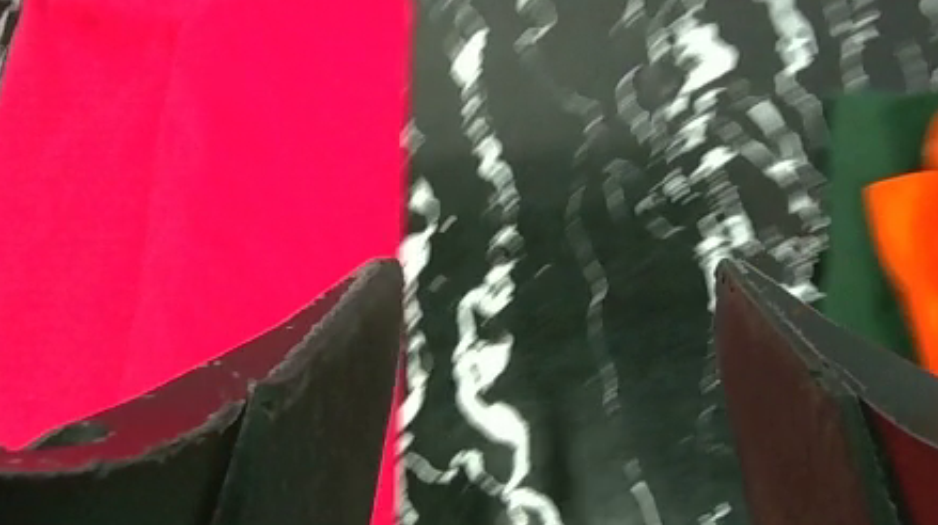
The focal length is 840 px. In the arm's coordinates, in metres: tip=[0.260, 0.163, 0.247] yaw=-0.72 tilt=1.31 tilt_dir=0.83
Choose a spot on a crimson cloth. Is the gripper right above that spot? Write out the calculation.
Crimson cloth: pixel (195, 158)
Going straight down, the gripper lands at: (530, 446)
Error right in the image ≈ -0.155 m
Error up in the image ≈ 0.124 m
Image right, in the arm's axes = (cos(yaw), sin(yaw)) = (cos(-0.72), sin(-0.72)) = (0.752, -0.659)
Image up, in the arm's axes = (-sin(yaw), cos(yaw)) = (0.659, 0.752)
Move = error right × image right + error up × image up = -0.155 × (0.752, -0.659) + 0.124 × (0.659, 0.752) = (-0.035, 0.195) m
Target = tip + move = (0.260, 0.163) + (-0.035, 0.195) = (0.225, 0.358) m
Length of the move = √((-0.035)² + 0.195²) = 0.198 m
Lined up (within 0.02 m)? 0.198 ≥ 0.02, so no
